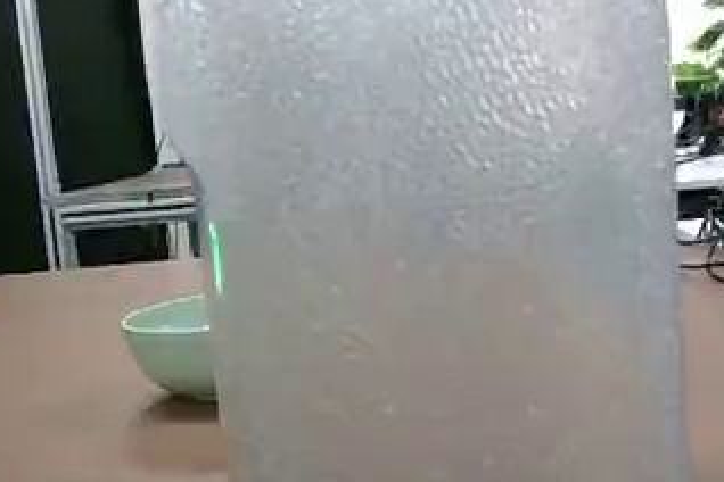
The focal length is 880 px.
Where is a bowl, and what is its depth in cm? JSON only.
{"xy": [167, 335], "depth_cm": 56.3}
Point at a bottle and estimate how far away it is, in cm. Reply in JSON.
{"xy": [415, 60], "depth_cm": 12.0}
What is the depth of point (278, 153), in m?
0.122
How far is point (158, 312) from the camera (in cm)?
64.6
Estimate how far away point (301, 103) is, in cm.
12.0
